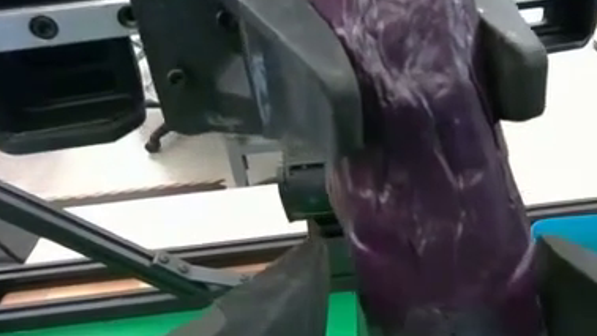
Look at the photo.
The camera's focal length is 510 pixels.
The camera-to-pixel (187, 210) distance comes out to sixty-five centimetres.
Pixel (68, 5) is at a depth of fourteen centimetres.
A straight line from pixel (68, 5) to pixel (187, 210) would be fifty-three centimetres long.
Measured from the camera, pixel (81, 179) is two hundred twenty-nine centimetres away.
